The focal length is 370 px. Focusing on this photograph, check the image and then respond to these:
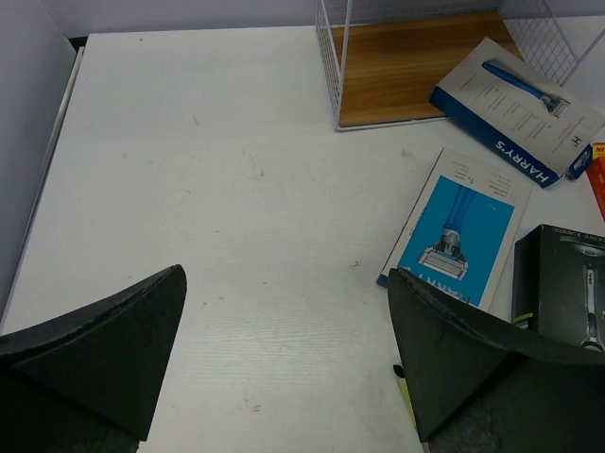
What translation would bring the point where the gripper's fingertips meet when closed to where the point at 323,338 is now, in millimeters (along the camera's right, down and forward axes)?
(30, 98, 247)

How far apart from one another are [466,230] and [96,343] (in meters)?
0.398

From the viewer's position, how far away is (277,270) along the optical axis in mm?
429

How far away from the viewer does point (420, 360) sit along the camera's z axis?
0.112 meters

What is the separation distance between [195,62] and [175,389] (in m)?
0.463

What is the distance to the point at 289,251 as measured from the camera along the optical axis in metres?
0.439

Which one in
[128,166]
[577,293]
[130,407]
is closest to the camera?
[130,407]

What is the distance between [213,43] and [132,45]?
129mm

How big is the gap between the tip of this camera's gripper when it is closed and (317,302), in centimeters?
27.2

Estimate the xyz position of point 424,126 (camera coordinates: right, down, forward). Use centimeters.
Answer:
(17.1, -14.2, 50.8)

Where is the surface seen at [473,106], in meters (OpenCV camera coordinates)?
(0.218, -0.158, 0.466)

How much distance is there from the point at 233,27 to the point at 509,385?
657 mm

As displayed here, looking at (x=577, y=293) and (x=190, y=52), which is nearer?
(x=577, y=293)

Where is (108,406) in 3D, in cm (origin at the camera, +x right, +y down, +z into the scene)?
(-4.7, 4.3, 9.1)

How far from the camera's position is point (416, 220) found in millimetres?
415

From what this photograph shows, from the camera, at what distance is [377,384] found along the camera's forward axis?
37.6 cm

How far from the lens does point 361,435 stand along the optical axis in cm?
35.7

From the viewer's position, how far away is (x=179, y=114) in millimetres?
528

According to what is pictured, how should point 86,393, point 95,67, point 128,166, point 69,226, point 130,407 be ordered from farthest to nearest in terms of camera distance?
point 95,67 → point 128,166 → point 69,226 → point 130,407 → point 86,393

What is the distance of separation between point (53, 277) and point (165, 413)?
0.211 meters

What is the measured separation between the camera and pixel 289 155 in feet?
1.622

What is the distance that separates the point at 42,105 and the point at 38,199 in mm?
155

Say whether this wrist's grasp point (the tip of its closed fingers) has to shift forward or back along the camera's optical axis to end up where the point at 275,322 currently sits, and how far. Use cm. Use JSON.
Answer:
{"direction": "forward", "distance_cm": 25.6}

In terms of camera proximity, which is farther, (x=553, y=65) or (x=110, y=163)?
(x=553, y=65)

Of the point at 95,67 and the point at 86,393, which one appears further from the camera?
the point at 95,67

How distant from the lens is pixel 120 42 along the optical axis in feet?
1.932

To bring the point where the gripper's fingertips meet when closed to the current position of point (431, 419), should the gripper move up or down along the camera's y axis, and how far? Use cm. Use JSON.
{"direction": "down", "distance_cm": 3.5}
